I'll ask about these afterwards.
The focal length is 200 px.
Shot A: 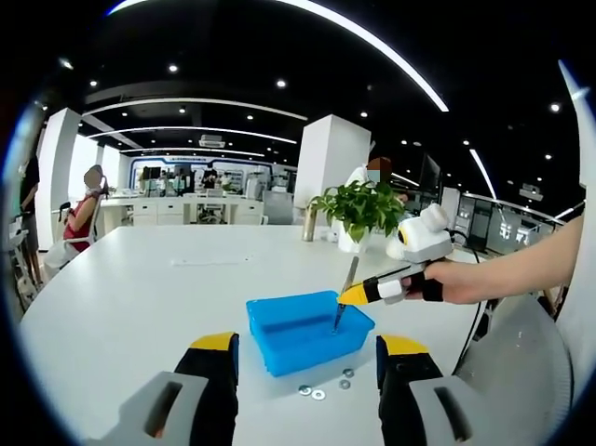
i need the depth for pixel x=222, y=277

Its depth is about 45.1 centimeters.

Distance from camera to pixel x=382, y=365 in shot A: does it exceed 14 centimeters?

Nope.

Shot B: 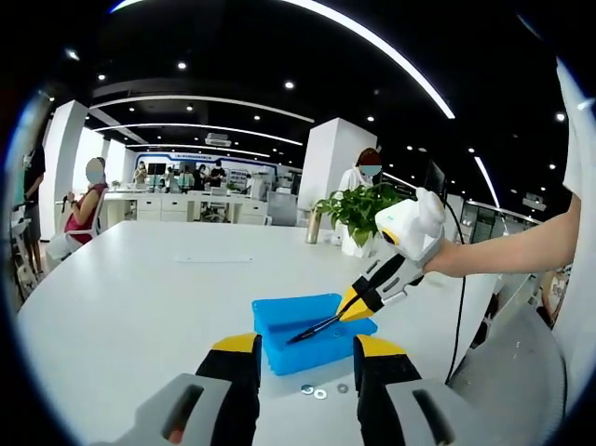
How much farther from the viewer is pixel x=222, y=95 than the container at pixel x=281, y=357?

My estimate is 228.8 centimeters.

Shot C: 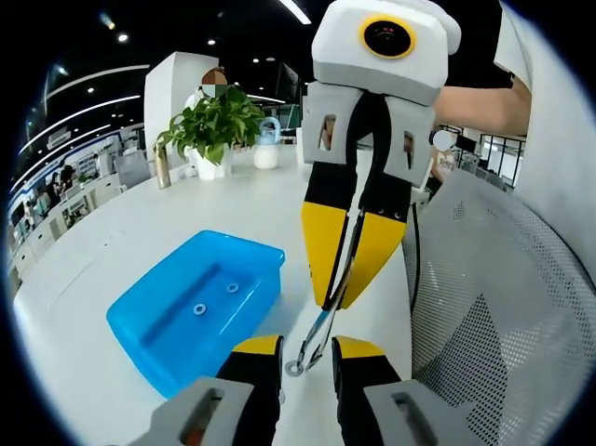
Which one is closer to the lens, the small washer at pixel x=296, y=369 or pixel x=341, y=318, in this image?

That would be the small washer at pixel x=296, y=369.

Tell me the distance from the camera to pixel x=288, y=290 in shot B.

The camera is 45.2 centimeters from pixel x=288, y=290 in shot B.

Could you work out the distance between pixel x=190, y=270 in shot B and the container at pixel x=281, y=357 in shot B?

Somewhere around 37.9 centimeters.

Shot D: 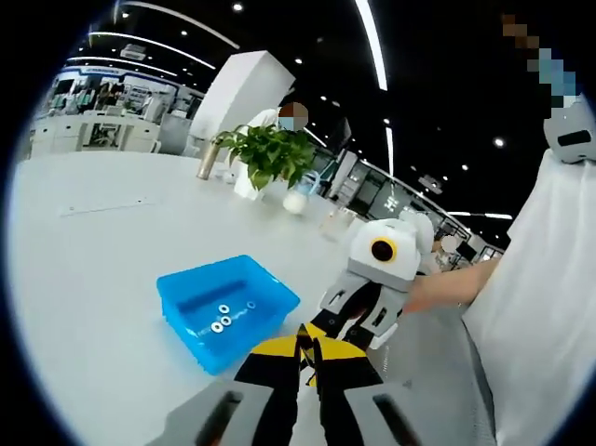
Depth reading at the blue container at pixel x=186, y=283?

I'd say 21.4 centimeters.

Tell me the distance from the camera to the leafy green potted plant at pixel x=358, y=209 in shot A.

It's 68.1 centimeters away.

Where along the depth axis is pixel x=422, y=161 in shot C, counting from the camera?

8.6 centimeters from the camera.

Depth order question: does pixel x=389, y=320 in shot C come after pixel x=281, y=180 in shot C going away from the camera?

Nope.

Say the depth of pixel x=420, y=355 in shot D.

Approximately 24.8 centimeters.

